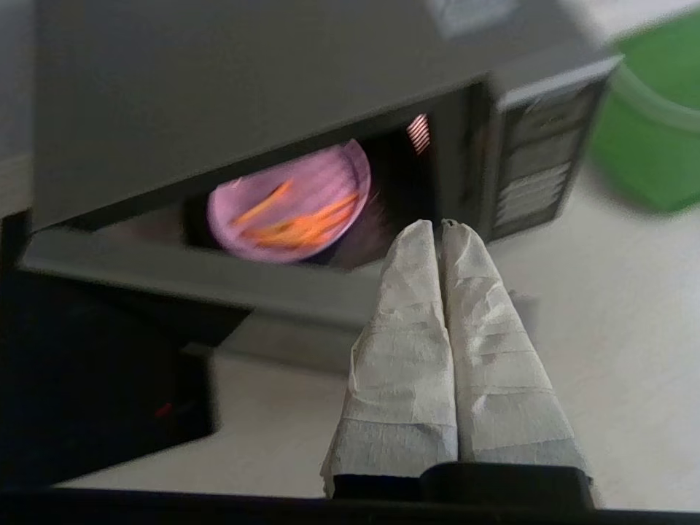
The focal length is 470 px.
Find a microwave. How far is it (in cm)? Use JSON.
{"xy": [418, 99], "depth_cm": 34.8}
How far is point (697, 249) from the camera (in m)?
0.571
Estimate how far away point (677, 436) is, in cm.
49.8
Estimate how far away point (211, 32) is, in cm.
40.5
